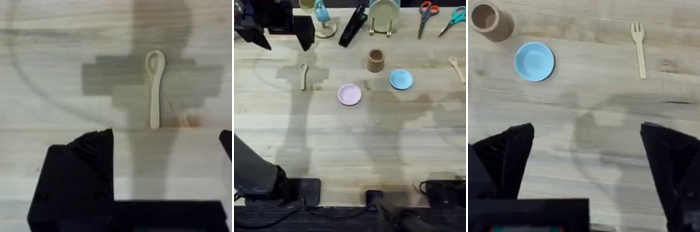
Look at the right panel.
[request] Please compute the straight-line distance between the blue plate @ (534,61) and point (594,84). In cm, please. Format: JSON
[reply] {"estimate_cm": 13.0}
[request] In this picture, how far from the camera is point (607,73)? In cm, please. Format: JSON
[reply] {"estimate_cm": 48.0}
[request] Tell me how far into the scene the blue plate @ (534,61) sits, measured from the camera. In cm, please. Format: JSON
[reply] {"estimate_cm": 47.6}
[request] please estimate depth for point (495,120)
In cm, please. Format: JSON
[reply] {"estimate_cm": 48.8}
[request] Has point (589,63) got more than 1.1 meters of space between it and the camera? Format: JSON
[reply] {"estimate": false}
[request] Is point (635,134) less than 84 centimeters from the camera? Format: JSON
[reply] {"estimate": true}
